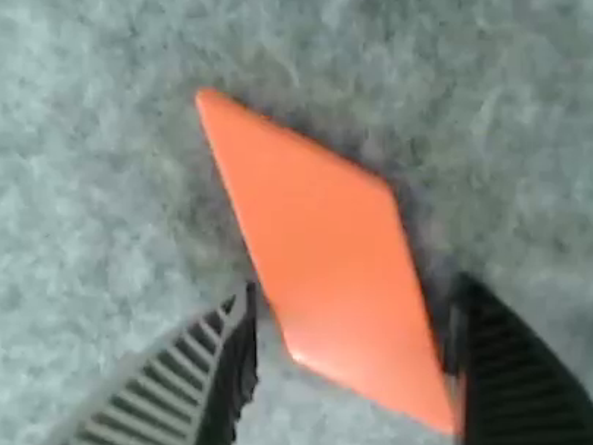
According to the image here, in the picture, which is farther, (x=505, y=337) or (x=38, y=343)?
(x=38, y=343)

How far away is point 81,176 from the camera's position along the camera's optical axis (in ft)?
0.38

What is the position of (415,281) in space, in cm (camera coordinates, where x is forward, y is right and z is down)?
(11.0, 2.0, 1.0)

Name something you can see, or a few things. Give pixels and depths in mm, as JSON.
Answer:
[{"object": "grey carpet", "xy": [564, 21], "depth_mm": 102}, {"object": "orange parallelogram", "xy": [324, 249], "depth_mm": 110}]

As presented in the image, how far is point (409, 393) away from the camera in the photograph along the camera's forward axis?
0.388 feet

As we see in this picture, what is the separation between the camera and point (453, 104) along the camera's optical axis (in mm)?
108

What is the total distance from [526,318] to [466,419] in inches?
1.52

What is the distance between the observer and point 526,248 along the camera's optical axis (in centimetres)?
11.6

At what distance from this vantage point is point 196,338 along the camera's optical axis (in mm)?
108

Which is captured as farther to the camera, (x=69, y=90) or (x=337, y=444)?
(x=337, y=444)

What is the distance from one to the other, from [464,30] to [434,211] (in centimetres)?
3.1

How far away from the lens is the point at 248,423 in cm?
13.3

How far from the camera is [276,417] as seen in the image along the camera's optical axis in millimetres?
132

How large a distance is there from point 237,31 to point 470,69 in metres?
0.04

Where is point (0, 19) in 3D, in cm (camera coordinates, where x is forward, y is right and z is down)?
(10.7, -4.7, -3.2)

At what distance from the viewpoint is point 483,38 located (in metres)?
0.10

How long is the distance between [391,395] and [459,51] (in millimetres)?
61
